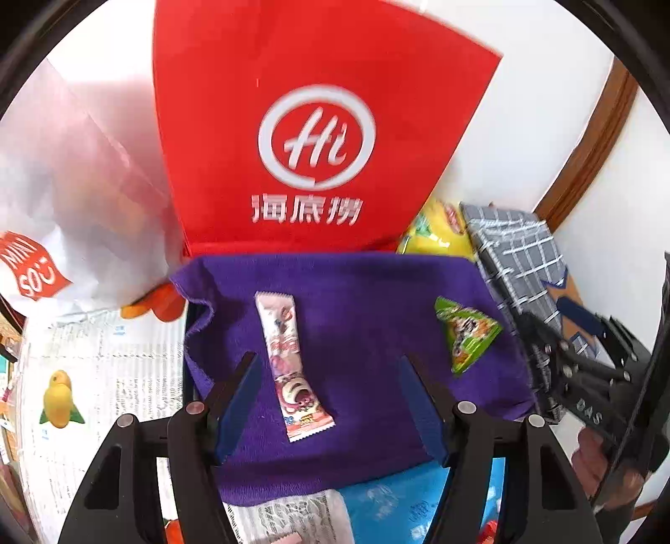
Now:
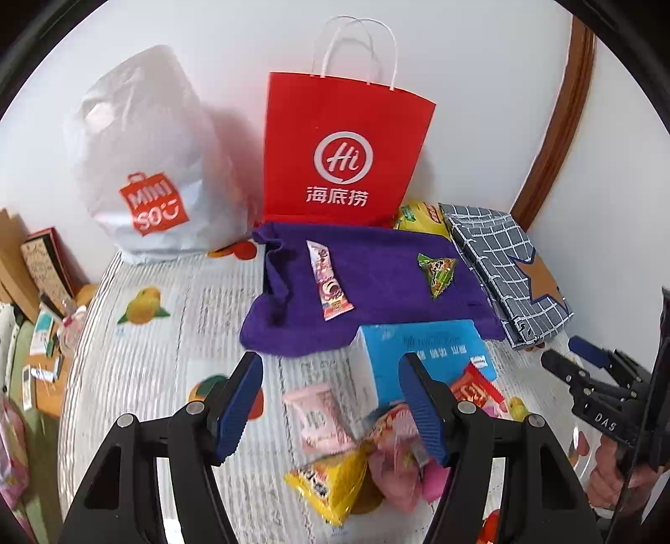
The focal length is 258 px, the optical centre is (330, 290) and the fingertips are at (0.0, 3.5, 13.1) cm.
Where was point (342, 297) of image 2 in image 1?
[316, 408]
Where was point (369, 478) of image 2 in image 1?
out of view
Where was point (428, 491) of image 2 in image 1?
out of view
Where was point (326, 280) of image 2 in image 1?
[288, 378]
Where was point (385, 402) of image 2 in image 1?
out of view
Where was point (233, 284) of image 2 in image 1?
[153, 370]
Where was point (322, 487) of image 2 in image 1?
out of view
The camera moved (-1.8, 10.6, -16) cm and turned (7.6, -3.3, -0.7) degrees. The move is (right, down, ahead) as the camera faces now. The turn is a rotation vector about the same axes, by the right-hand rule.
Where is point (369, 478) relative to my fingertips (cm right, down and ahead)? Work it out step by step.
Same point in image 1: out of view, so can't triangulate
Depth ≈ 19.0 cm
Right of the camera ≈ 3.6 cm
Down from the camera ≈ 17.4 cm
From the fingertips = (right, down, depth) − fingertips = (3.6, 17.4, 19.0) − (0.0, 3.5, 13.1) = (3.6, 13.9, 5.9) cm
If I closed now, would that point be between the fingertips? no
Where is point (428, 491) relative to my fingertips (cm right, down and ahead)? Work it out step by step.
Same point in image 1: out of view, so can't triangulate
Depth ≈ 17.5 cm
Right of the camera ≈ 9.2 cm
Down from the camera ≈ 19.0 cm
From the fingertips = (right, down, depth) − fingertips = (9.2, 19.0, 17.5) − (0.0, 3.5, 13.1) = (9.2, 15.5, 4.4) cm
If I closed now, would that point be between the fingertips? no
